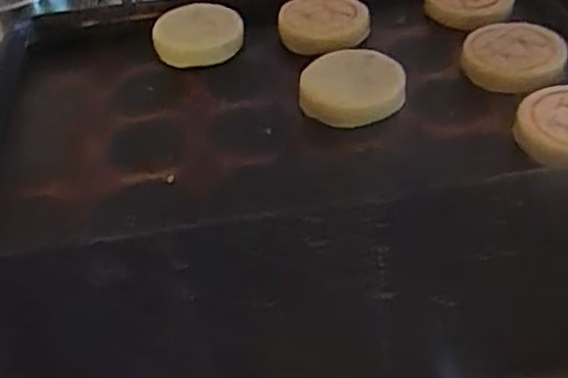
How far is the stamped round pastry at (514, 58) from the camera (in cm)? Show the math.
Endpoints: (460, 58), (567, 58)
True size ≈ 10.6 cm
Size in the image = 567 − 460 = 107 px
Focal length ≈ 700 px
Depth = focal length × true size ÷ size in the image = 700 × 10.6 ÷ 107 = 69.3 cm
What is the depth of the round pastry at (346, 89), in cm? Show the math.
Endpoints: (298, 89), (406, 89)
True size ≈ 10.2 cm
Size in the image = 406 − 298 = 108 px
Depth = focal length × true size ÷ size in the image = 700 × 10.2 ÷ 108 = 66.1 cm
